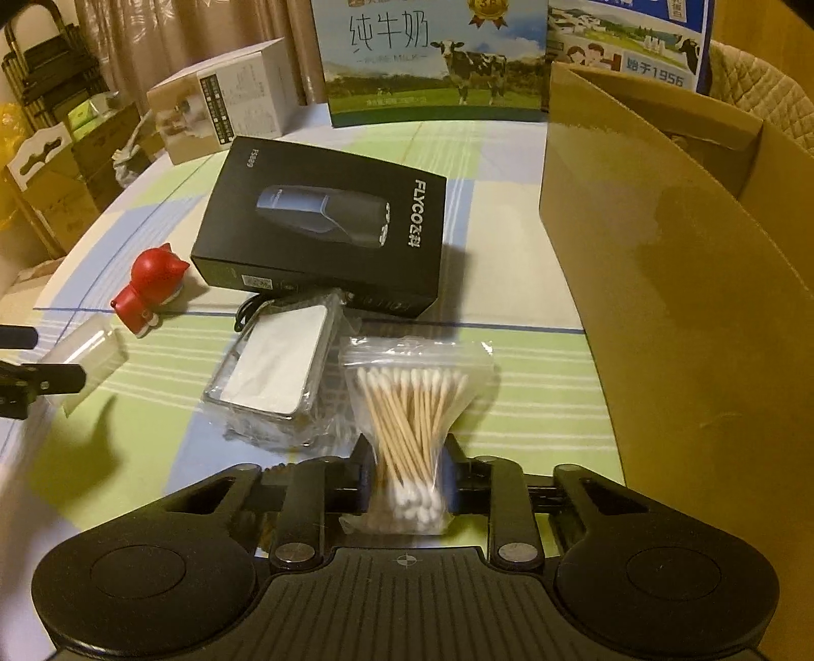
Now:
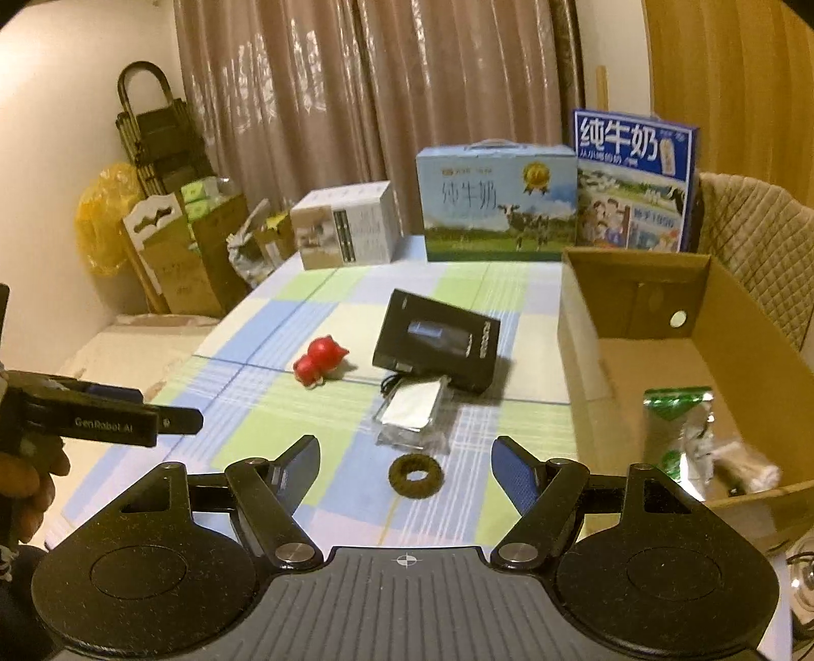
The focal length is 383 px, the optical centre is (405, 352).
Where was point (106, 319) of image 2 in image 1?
[7, 279]
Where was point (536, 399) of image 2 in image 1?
[520, 324]
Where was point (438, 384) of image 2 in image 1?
[323, 310]
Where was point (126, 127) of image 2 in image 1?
[12, 67]
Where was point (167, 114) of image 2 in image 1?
[57, 43]
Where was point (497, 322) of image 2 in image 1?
[439, 181]
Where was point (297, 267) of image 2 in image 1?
[164, 164]
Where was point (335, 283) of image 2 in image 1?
[204, 173]
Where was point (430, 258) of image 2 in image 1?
[337, 122]
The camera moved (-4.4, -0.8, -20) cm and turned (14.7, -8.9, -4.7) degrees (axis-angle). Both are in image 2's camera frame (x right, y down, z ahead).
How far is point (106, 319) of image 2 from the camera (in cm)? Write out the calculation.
Match in image 1: (7, 279)
Lens distortion: too large to triangulate
Depth by eye ≈ 137.1 cm
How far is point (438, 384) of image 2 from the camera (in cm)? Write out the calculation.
Match in image 1: (323, 310)
Lens distortion: small
Corrected for the turn = (323, 310) rotated by (-14.7, 8.9, 4.7) degrees = (383, 405)
Shift in x = 383 - 438 = -55 px
Pixels from centre = 383 - 405 = -22 px
Depth = (focal length · move right - pixels from centre · move ahead) / shift = (383 · (-4.4) - (-22) · (-20)) / (-55) = (-1685.2 - 440) / (-55) = -2125.2 / (-55) = 38.6 cm
